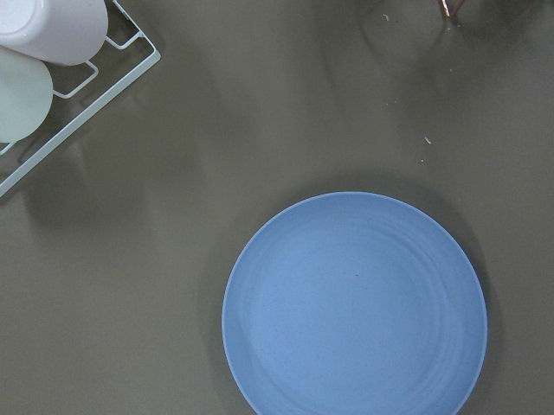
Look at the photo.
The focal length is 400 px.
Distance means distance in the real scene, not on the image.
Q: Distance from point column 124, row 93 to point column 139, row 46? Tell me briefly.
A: Close to 5.1 cm.
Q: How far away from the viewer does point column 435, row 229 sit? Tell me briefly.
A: Around 35.9 cm.
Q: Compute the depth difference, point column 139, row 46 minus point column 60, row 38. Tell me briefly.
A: 12.7 cm farther.
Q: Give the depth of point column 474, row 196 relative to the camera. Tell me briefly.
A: Estimated at 37.4 cm.
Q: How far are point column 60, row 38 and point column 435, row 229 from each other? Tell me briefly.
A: Roughly 33.3 cm.
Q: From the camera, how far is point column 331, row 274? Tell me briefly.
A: Depth: 37.3 cm.
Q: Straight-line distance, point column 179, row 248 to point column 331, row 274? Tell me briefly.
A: Best guess: 14.7 cm.
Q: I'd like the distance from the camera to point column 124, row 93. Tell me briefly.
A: Roughly 40.6 cm.
